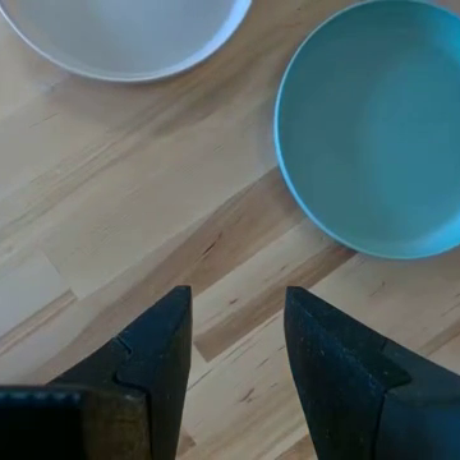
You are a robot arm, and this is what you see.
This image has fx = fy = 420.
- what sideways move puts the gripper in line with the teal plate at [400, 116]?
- right by 0.137 m
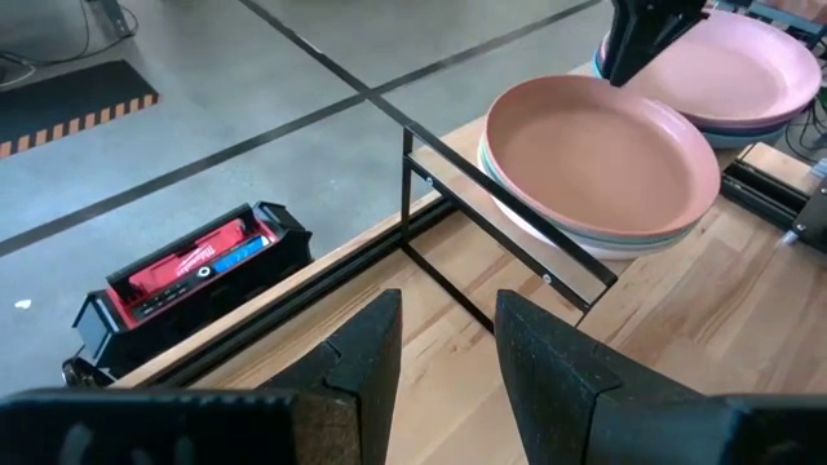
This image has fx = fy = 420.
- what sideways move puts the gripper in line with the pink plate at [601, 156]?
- right by 0.150 m
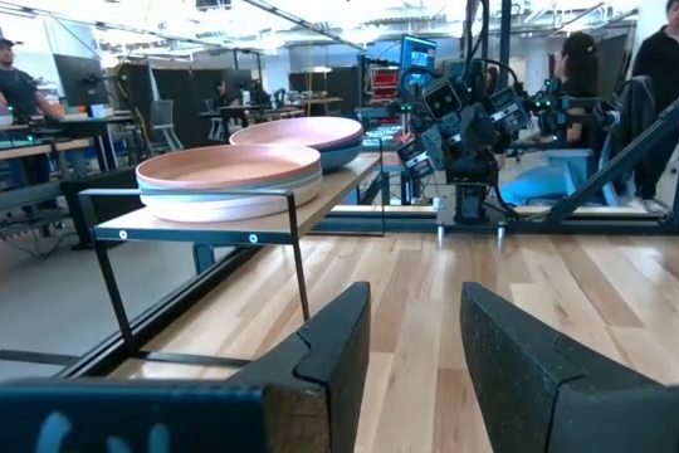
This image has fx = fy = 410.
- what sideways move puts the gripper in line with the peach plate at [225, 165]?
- left by 0.204 m
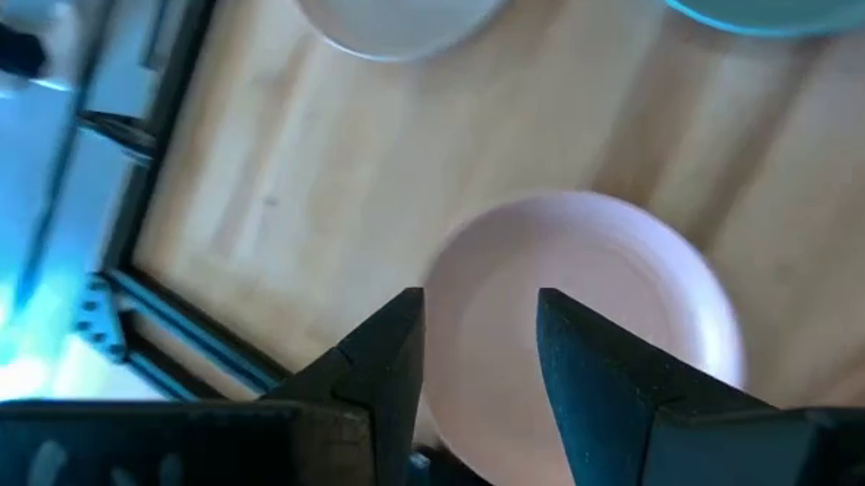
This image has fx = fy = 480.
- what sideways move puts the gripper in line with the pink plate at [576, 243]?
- right by 0.075 m
